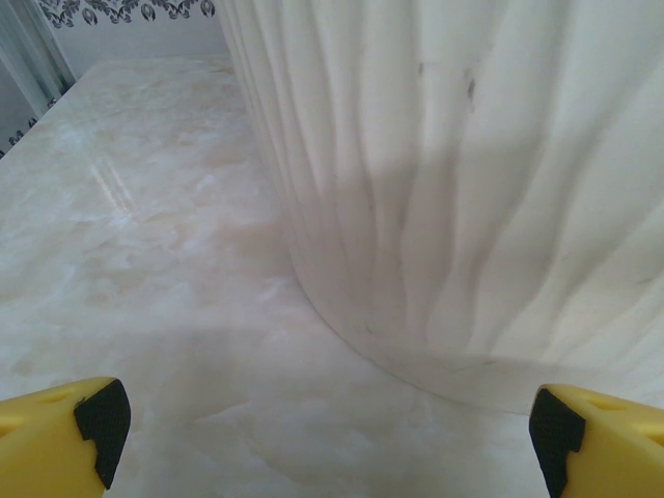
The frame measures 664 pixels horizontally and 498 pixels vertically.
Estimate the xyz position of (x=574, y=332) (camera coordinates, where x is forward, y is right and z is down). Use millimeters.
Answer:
(104, 64, 21)

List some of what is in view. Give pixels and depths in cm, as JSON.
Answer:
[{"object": "bag-lined bin", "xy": [467, 187], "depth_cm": 8.2}]

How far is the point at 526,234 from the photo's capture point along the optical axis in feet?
0.277

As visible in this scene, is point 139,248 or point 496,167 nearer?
point 496,167

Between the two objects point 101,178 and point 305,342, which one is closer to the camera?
point 305,342

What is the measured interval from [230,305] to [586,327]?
14.9 centimetres

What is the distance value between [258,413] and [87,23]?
428mm

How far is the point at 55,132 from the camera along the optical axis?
332 millimetres

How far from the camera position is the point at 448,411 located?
0.158 m

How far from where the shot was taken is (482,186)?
0.080 m

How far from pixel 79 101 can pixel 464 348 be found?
0.396 meters

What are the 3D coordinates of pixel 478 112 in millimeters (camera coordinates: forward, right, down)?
(69, 26, -24)

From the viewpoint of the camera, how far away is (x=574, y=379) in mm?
124

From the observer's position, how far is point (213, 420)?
0.533 ft

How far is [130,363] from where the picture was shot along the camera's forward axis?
18.3 cm

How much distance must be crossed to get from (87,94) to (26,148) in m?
0.088

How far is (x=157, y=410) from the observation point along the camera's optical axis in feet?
0.548

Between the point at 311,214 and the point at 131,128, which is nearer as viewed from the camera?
the point at 311,214
